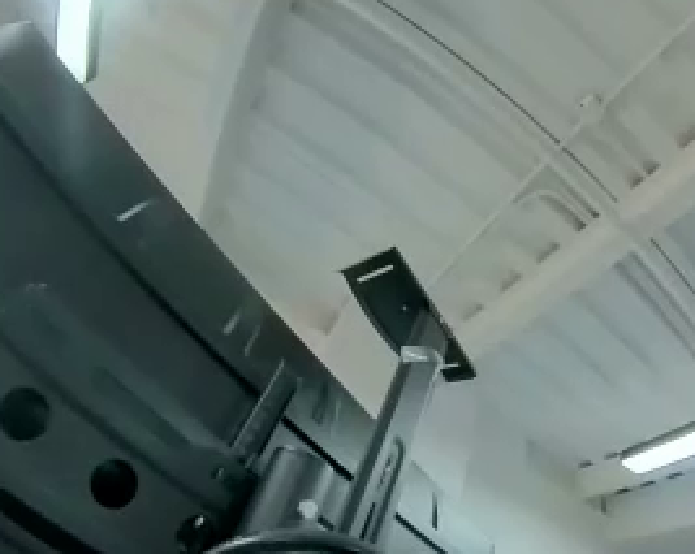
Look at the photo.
What's the range from the camera to the spot at pixel <402, 544>? (in meters) Answer in JSON. Answer: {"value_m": 0.48}
Give the depth of the spot at pixel <170, 271> relative to the camera. (in meters) Answer in JSON. Answer: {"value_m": 0.41}
With the spot at pixel <396, 79> as zero, what's the depth of the spot at pixel <167, 87>? (in meters) Answer in JSON. Answer: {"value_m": 0.29}
